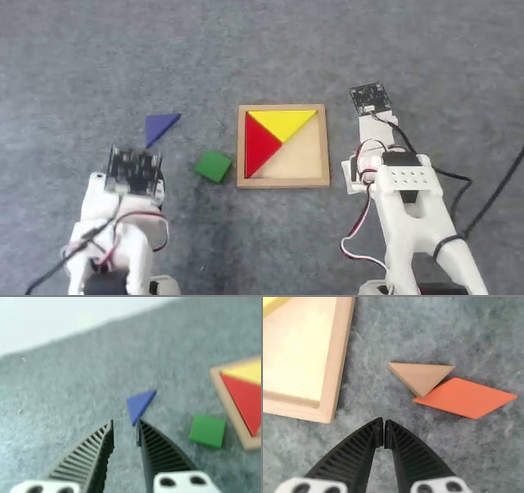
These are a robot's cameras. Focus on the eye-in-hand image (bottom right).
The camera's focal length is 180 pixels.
the tan triangle located at (x=419, y=377) z distance from camera (mm):
130
Euclidean distance the spot at (x=295, y=430) to the tan triangle located at (x=419, y=377) (mm):
102
depth of the orange parallelogram located at (x=465, y=397) (mm):
136
